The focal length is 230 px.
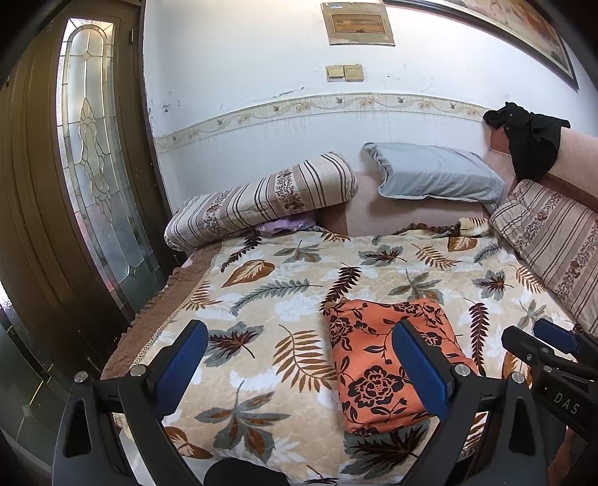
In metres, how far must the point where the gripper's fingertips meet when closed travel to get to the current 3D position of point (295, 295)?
0.465

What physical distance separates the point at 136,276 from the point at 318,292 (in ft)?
2.896

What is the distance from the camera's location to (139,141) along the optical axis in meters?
0.861

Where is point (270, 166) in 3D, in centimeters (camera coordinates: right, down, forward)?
(-13.7, -44.8, 107.8)

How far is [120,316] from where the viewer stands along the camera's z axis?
758mm

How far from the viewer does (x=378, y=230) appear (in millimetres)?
828

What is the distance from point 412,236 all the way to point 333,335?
0.566 m

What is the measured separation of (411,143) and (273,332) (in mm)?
1045

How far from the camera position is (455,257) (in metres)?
0.641

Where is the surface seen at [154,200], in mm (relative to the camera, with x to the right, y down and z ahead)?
(-768, -305, 1037)

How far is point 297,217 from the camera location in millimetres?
831

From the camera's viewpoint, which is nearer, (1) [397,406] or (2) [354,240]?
(1) [397,406]

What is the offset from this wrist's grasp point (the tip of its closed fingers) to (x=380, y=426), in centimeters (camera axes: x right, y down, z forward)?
(12.2, 21.4, 12.2)

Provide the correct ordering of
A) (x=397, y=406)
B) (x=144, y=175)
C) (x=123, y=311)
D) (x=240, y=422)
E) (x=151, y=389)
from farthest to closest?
(x=144, y=175) > (x=123, y=311) > (x=240, y=422) > (x=397, y=406) > (x=151, y=389)

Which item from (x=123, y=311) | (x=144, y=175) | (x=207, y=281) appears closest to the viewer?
(x=207, y=281)

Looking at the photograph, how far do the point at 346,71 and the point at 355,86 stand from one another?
86mm

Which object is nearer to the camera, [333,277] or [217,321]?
[217,321]

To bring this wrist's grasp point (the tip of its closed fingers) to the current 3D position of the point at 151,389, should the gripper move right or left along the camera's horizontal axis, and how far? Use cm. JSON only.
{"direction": "left", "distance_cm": 5.3}

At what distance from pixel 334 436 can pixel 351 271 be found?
1.510 ft

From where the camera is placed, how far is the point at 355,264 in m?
0.687

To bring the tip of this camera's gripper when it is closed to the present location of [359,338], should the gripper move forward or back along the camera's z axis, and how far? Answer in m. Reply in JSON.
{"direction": "forward", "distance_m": 0.231}

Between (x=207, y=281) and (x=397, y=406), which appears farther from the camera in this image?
(x=207, y=281)

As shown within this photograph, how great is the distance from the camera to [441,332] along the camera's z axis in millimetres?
349

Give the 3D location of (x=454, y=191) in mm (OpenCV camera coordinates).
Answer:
(591, -244, 694)

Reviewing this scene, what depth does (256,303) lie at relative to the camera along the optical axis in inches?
22.79

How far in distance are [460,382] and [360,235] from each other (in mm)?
818

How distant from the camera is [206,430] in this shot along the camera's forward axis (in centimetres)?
28.7
